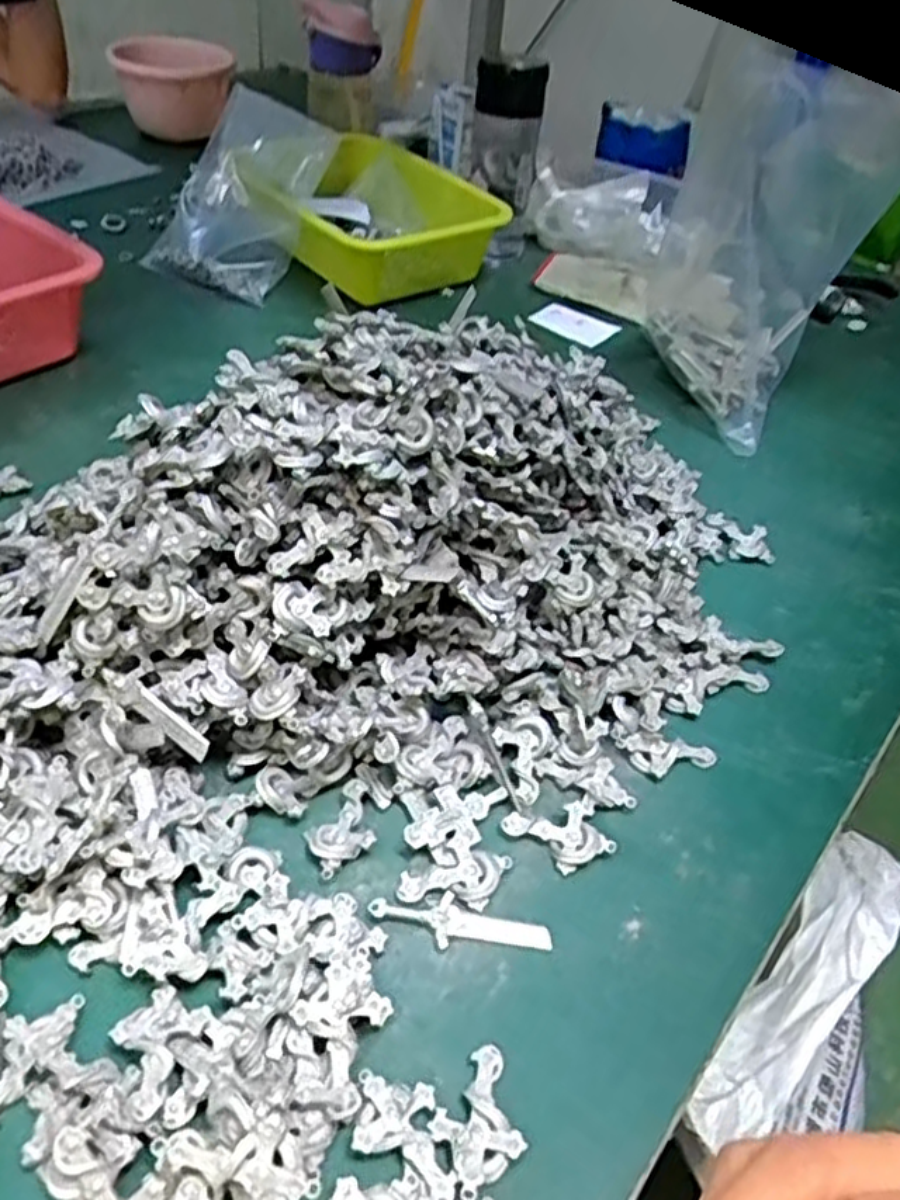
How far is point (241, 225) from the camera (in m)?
0.816
